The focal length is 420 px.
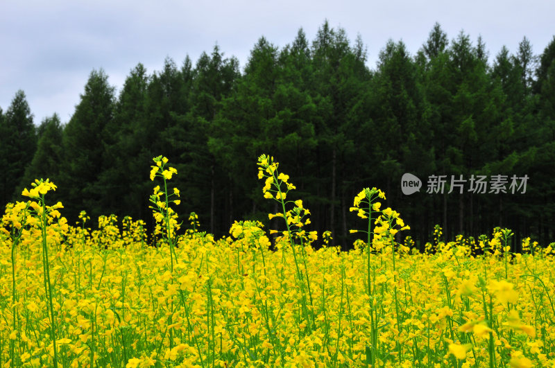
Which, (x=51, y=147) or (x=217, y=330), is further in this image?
(x=51, y=147)

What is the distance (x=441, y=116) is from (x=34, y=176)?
2765 centimetres

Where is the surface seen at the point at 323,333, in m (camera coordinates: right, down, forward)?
(0.39, 1.27, 3.61)

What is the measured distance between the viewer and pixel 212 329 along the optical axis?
98.5 inches

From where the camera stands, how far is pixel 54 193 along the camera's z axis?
28.4m

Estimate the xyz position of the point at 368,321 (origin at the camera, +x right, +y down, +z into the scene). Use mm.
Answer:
(568, 866, 2654)

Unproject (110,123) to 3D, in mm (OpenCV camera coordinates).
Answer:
(-11360, -4157, 28812)

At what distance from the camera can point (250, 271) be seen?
3.44 metres

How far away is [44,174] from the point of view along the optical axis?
30406mm

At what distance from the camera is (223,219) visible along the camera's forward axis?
29.7 metres

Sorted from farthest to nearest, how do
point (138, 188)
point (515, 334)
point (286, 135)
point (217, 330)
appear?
point (138, 188) > point (286, 135) > point (515, 334) > point (217, 330)

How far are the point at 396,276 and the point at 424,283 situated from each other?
3.99 ft

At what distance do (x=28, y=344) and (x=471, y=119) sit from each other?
2146 centimetres

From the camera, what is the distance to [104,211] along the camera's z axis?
2600 centimetres

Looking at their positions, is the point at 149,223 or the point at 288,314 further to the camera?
the point at 149,223

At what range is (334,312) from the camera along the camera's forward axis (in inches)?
157

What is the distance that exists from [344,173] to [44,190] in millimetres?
21859

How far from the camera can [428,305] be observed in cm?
277

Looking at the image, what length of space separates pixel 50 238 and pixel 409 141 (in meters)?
19.4

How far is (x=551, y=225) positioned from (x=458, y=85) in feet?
43.2

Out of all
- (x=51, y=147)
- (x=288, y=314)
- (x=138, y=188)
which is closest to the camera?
(x=288, y=314)

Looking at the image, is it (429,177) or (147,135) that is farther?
(147,135)

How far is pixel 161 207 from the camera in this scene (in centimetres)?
300
